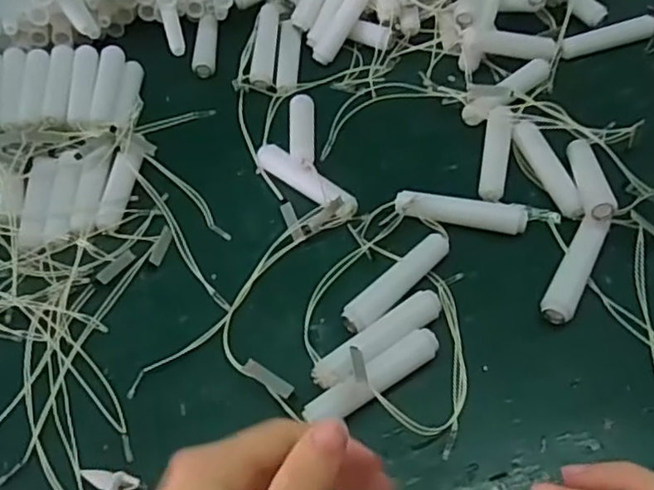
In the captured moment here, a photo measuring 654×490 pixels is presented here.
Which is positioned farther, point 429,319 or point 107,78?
point 107,78

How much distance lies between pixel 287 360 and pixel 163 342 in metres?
0.081

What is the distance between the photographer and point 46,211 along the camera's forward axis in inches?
18.17

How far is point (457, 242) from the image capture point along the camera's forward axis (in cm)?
44.0

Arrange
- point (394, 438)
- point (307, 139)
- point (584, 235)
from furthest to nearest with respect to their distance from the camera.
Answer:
point (307, 139)
point (584, 235)
point (394, 438)

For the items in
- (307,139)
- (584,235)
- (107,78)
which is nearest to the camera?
(584,235)

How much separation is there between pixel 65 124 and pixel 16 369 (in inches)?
8.11

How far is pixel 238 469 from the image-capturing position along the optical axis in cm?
23.9

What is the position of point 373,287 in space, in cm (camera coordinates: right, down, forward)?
(3.0, 2.7, 40.4)

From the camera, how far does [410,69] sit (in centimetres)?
53.8

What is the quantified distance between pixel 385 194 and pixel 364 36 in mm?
179

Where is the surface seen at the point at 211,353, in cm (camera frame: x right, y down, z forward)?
(-7.2, 6.7, 39.5)

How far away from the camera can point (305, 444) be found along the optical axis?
232 millimetres

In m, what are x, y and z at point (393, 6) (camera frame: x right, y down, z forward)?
(0.058, -0.210, 0.560)

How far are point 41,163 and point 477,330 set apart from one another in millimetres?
346

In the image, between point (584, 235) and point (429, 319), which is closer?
point (429, 319)

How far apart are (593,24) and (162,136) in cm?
40.3

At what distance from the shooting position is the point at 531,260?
432mm

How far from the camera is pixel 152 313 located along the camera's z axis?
418mm

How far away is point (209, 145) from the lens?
0.517m

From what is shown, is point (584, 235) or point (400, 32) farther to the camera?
point (400, 32)

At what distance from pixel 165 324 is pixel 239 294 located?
0.052 metres

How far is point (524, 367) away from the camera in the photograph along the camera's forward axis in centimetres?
38.3
